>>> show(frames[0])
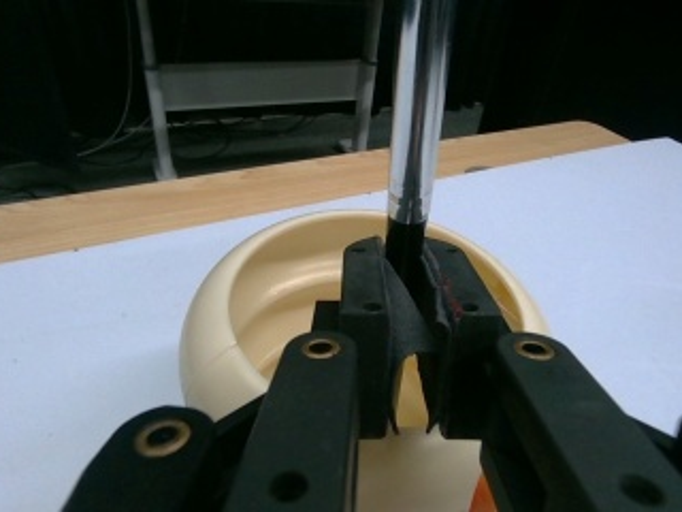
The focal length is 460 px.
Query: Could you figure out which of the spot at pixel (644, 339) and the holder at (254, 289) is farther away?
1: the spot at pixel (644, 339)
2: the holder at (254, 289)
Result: 1
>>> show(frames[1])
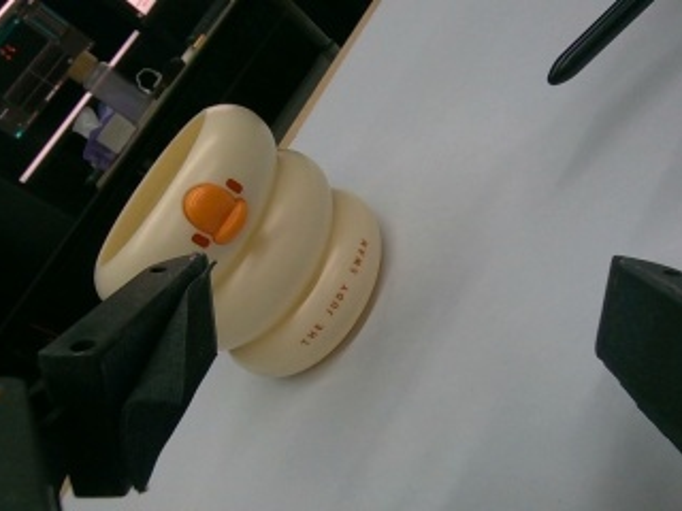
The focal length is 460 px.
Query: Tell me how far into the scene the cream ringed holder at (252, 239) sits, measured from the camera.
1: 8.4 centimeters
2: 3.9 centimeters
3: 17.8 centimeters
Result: 3
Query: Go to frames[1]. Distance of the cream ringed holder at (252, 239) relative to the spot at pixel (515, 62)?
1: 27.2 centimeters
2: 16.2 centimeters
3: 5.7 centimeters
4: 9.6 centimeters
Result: 2
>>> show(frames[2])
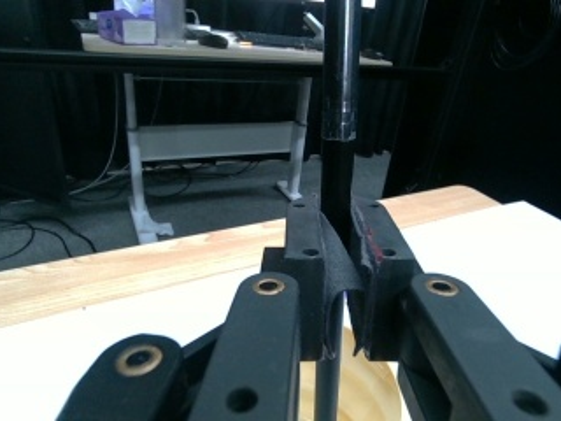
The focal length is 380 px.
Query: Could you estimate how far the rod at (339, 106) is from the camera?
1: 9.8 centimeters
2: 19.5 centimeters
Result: 1
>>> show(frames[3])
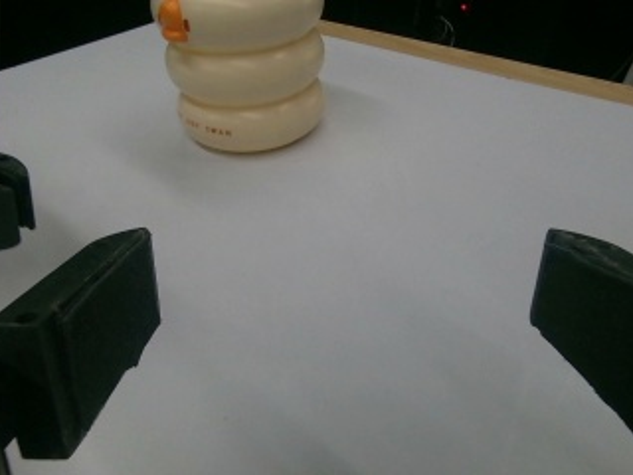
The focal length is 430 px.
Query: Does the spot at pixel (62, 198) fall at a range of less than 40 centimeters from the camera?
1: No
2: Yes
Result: 2
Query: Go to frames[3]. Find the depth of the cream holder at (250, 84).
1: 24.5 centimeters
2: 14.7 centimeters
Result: 1
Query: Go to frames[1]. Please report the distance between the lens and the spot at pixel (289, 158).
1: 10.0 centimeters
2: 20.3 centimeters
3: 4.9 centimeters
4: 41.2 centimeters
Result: 2
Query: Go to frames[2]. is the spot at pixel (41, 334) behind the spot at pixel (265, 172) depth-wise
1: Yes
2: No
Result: 2
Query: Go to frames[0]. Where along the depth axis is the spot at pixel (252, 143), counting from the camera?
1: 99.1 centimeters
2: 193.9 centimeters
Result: 2
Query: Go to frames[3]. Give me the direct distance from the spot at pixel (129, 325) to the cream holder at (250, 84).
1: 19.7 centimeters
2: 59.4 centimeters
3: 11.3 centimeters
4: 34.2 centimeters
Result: 1
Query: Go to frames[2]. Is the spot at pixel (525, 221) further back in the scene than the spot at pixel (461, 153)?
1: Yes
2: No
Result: 2
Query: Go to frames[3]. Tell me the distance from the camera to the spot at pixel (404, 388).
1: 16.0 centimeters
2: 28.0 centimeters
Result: 1
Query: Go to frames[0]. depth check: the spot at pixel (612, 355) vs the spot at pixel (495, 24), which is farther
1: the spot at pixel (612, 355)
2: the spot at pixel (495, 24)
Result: 2
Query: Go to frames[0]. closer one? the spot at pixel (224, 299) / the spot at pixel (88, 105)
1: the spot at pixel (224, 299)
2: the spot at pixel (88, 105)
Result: 1
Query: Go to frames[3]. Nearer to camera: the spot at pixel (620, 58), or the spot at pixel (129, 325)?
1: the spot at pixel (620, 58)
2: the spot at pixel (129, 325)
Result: 2
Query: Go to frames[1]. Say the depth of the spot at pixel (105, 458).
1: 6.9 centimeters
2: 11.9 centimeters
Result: 1
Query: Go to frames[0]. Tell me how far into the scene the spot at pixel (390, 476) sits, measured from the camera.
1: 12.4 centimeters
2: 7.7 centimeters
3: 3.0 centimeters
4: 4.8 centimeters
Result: 2
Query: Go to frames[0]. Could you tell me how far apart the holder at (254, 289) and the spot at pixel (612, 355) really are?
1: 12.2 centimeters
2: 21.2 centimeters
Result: 2
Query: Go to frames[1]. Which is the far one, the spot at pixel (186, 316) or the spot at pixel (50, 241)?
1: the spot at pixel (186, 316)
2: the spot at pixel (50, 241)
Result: 2
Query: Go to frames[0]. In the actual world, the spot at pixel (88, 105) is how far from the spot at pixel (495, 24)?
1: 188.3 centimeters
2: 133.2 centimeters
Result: 2
